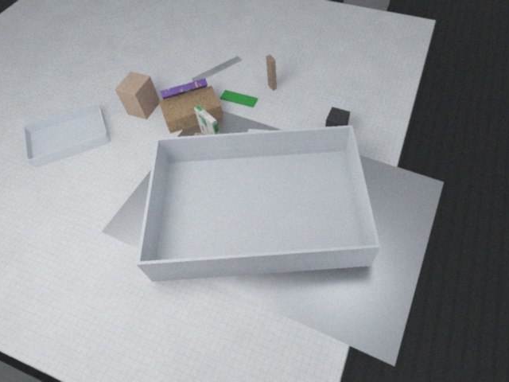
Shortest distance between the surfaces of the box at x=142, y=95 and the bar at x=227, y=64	4 inches
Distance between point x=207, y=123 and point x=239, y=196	7 inches
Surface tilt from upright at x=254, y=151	0°
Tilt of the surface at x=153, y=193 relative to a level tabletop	88°
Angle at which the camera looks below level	56°
